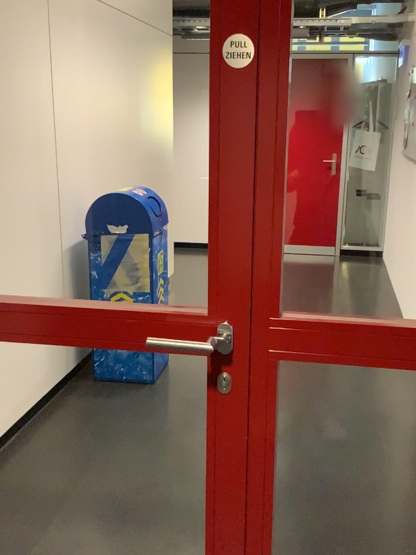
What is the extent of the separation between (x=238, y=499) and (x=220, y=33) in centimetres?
98

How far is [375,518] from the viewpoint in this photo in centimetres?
248

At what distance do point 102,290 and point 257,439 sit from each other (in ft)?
7.85

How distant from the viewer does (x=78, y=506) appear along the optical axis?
2557mm

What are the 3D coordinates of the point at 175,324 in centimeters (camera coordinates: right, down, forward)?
(-7, 10, 137)

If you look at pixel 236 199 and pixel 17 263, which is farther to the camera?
pixel 17 263

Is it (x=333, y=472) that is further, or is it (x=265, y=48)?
(x=333, y=472)

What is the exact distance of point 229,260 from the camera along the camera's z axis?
131 cm

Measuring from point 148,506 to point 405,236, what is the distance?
267 centimetres

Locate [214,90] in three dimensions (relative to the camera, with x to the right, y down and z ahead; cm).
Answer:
(1, -35, 121)

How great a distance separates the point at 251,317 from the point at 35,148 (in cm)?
216

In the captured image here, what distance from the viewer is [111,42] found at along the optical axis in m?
4.21

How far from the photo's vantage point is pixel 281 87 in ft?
3.97

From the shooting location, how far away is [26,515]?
8.20ft

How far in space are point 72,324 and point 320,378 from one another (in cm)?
250

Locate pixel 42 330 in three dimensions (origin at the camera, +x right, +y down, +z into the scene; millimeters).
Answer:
(-363, 116, 1431)

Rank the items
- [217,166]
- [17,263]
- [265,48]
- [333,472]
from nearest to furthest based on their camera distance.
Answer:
[265,48] → [217,166] → [333,472] → [17,263]

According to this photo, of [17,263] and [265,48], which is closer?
[265,48]

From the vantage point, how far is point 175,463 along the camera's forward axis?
288 cm

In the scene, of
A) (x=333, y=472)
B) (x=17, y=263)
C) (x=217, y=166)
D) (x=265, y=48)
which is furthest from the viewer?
(x=17, y=263)

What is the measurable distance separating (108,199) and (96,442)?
1308 mm

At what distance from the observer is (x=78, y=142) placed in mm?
3669

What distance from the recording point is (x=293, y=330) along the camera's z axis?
1332 millimetres
